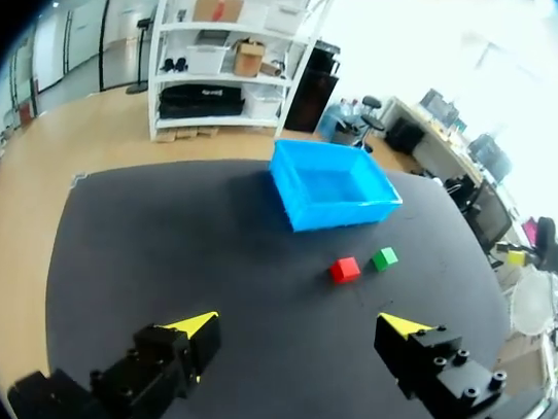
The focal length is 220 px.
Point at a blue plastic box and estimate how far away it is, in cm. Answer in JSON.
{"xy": [332, 185], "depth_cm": 45.1}
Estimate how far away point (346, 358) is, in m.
0.259
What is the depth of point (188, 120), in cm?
135.3
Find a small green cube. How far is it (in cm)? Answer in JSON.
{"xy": [384, 258], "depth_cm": 35.4}
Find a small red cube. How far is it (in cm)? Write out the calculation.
Location: (345, 271)
Edge pixels: (331, 274), (358, 265)
Size in pixels = sqrt((358 - 331)^2 + (274 - 265)^2) = 28 px
True size ≈ 4.3 cm
Distance = focal length * true size / size in pixels = 220 * 4.3 / 28 = 33.8 cm
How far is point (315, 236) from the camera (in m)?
0.364
